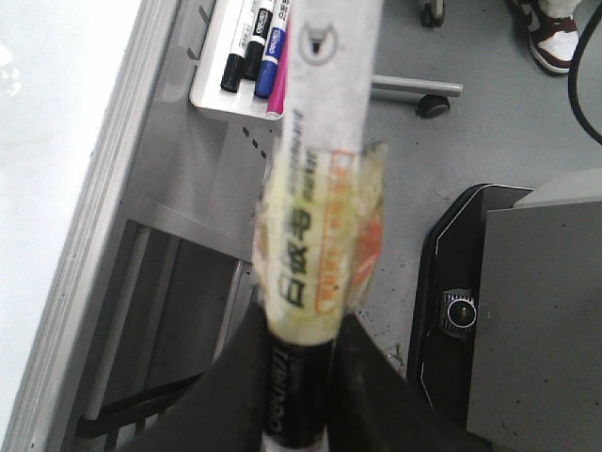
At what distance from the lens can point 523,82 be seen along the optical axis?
41.96 inches

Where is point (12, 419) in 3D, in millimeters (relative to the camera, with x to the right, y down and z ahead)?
(-131, 96, 212)

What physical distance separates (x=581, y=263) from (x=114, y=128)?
533 mm

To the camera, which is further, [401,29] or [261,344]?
[401,29]

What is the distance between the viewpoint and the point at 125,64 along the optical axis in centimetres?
24.6

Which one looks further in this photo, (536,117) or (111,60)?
(536,117)

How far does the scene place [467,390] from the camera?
0.803 metres

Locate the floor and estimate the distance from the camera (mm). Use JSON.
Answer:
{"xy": [489, 132], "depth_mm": 1051}

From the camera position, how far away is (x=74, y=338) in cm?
22.7

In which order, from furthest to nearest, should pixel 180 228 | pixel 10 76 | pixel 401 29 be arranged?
pixel 401 29, pixel 180 228, pixel 10 76

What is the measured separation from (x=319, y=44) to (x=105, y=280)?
0.690 ft

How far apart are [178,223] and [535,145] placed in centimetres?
90.1

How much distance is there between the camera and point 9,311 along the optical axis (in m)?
0.212

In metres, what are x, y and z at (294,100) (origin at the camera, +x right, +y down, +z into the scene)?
(-0.001, -0.019, 0.081)

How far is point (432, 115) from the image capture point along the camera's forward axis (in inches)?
41.97

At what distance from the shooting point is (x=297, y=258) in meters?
0.091

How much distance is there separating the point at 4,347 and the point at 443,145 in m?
0.983

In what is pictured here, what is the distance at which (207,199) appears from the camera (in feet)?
1.519
